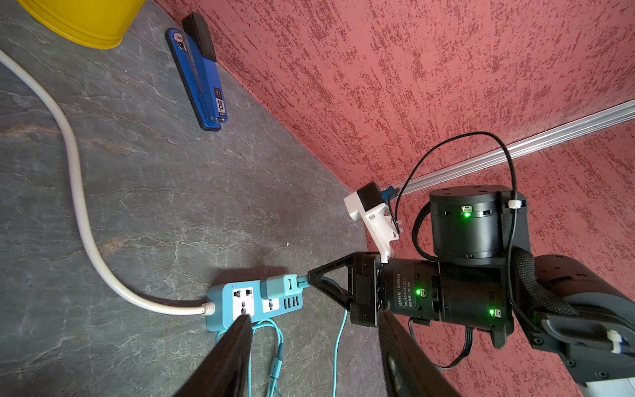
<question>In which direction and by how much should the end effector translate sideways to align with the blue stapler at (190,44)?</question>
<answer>184 mm left</answer>
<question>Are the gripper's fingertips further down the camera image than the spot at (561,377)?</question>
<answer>no</answer>
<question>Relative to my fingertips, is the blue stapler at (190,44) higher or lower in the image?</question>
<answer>higher</answer>
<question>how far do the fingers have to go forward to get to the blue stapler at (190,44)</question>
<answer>328 mm</answer>
